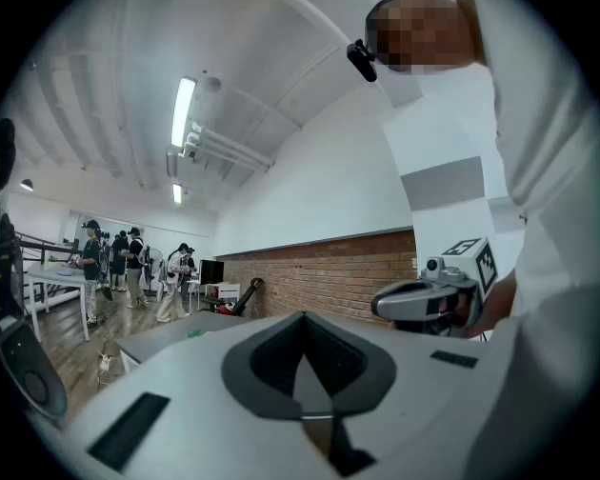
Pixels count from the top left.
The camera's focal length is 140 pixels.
> what is distance of the spot at 333,148 to the camera
(Unit: m) No need to be exact. Digits only.
1.3
> What's the depth to the spot at 329,231, in m? No need to be exact. Digits only.
1.2
> How far from the camera would you say the spot at 325,243 is, in m? No need to be exact. Digits only.
1.4
> What's the depth to the spot at 203,159, in m? No need to be exact. Digits only.
2.2
> What's the depth of the spot at 193,165 in this frame, in m? No need to be exact. Digits only.
2.3
> please estimate depth for the spot at 325,216
(Unit: m) No need to be exact. Digits only.
1.2
